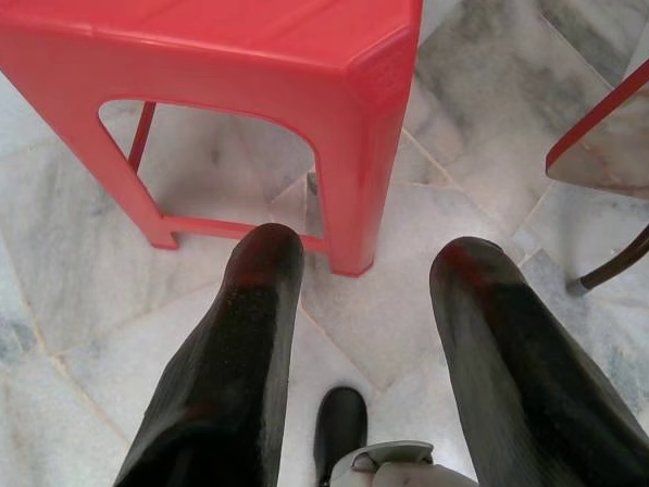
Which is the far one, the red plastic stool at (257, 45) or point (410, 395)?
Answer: point (410, 395)
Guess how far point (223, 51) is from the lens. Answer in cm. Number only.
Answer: 23.4
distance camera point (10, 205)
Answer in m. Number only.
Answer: 0.686
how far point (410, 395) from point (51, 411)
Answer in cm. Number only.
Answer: 50.4
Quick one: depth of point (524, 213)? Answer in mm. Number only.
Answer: 702
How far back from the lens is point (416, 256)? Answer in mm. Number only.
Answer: 682
